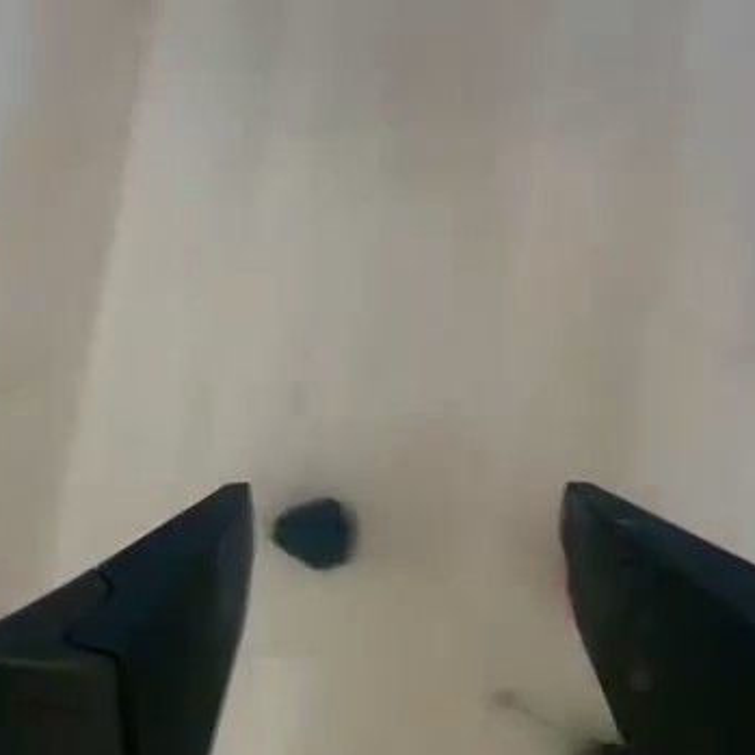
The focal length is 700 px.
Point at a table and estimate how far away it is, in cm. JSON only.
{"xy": [496, 260], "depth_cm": 24.4}
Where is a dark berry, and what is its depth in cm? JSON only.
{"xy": [316, 533], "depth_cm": 23.0}
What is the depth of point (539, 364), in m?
0.240
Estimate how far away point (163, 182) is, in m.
0.248
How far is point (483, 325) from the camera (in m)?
0.242
